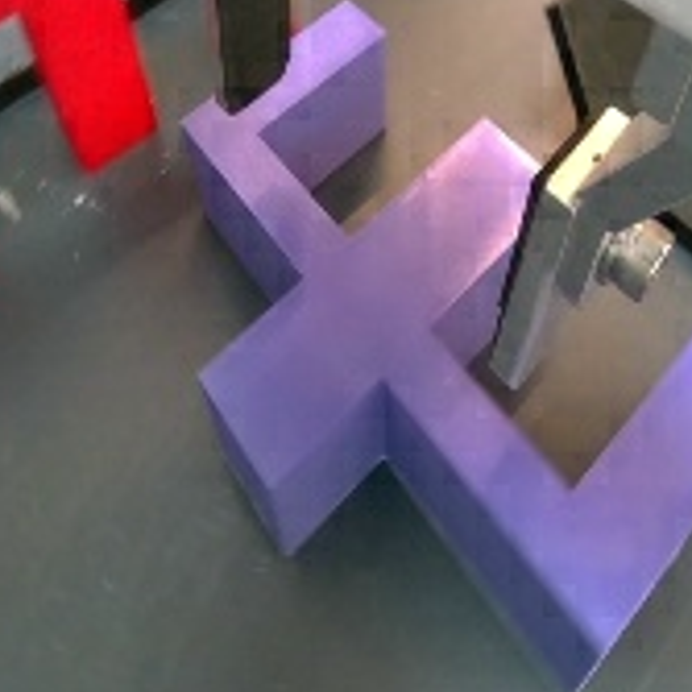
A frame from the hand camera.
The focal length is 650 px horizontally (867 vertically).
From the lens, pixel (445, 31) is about 25.6cm away.
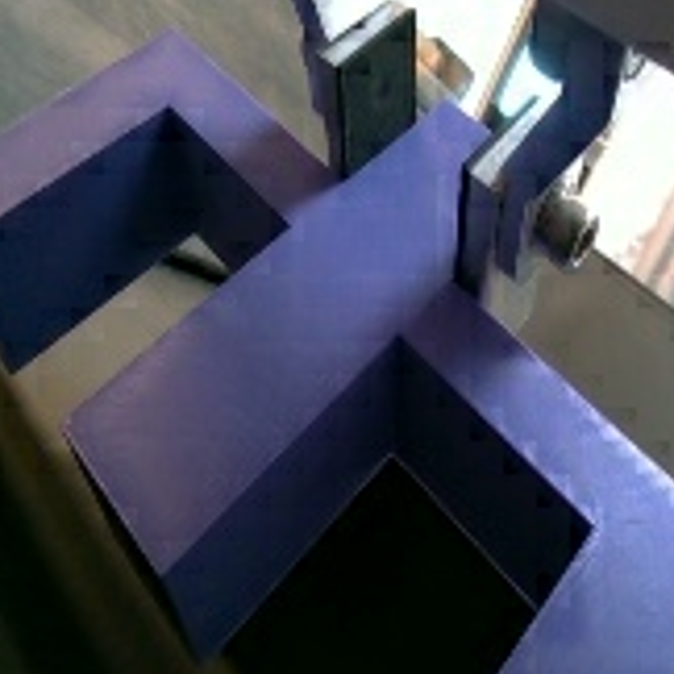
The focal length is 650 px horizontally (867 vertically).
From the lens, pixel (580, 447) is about 14.2cm away.
